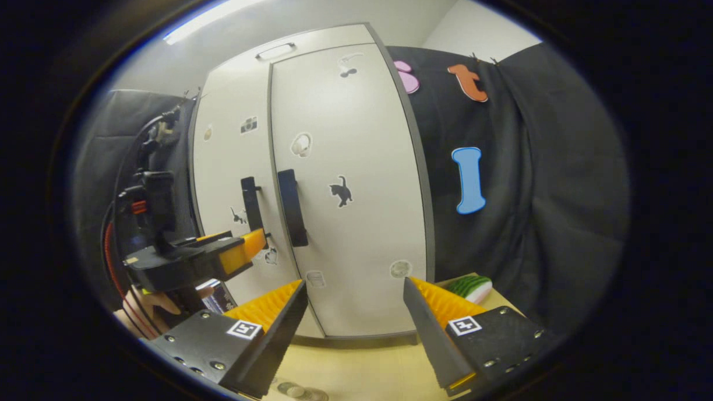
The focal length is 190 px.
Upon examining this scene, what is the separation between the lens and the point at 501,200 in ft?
2.003

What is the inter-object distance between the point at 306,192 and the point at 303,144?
0.315ft

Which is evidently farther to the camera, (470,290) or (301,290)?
(470,290)

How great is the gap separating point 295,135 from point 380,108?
0.524 feet

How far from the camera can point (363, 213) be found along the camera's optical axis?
0.303 meters

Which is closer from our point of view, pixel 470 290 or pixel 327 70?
pixel 327 70

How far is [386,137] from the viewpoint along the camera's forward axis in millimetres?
290

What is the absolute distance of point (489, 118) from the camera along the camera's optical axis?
579 mm

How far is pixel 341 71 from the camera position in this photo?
0.284m

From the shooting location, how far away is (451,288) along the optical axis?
1.623ft

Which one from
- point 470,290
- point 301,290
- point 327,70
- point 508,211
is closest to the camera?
point 301,290

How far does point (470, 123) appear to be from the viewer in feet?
1.956

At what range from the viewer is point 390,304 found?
317 millimetres

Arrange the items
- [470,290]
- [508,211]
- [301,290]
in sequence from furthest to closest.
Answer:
[508,211]
[470,290]
[301,290]

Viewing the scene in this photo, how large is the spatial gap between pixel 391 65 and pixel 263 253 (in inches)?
19.13

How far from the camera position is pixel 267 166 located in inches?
11.55

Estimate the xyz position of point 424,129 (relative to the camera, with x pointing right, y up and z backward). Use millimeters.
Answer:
(258, 305, -623)

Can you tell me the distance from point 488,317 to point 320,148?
32.2cm

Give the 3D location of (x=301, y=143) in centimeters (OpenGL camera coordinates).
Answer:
(-9.5, 11.4, -30.2)

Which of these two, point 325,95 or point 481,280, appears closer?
point 325,95

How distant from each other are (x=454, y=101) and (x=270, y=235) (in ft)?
2.708

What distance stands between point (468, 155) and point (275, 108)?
0.669 meters

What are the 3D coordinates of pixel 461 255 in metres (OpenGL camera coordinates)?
(0.438, -0.257, -0.661)
